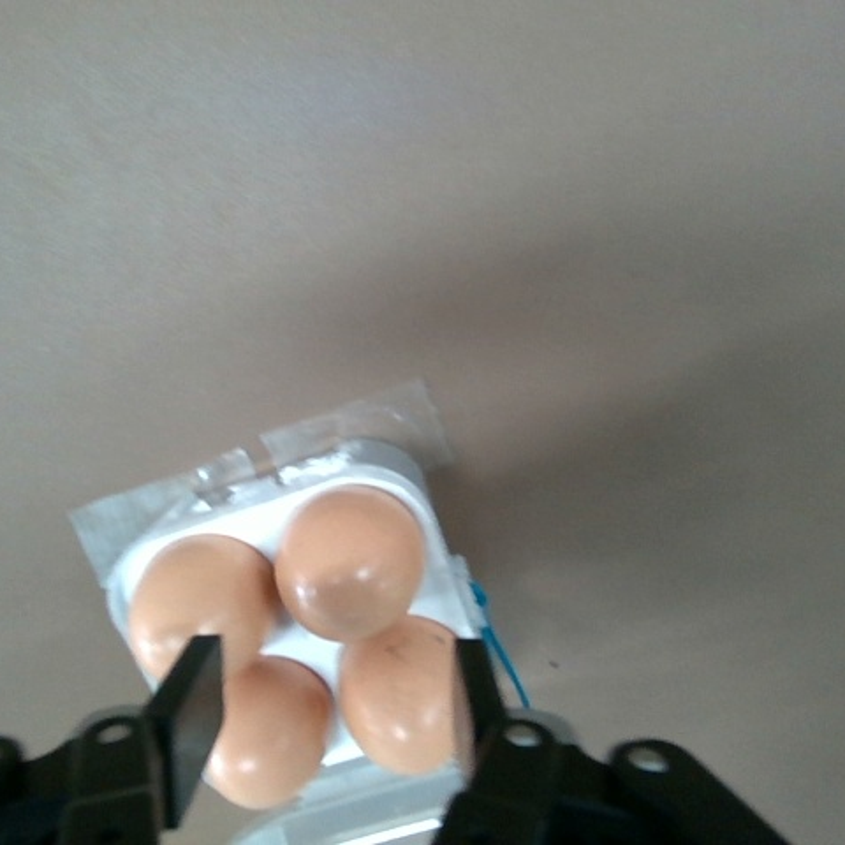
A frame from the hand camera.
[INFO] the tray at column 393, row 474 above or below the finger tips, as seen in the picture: Above.
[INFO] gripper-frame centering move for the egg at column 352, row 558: 0.2 centimetres right, 2.1 centimetres up.
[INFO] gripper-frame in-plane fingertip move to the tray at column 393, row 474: 1.3 centimetres right, 4.1 centimetres up.
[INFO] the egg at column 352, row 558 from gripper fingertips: 3.1 centimetres.
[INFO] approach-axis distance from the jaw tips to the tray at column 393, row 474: 3.9 centimetres.
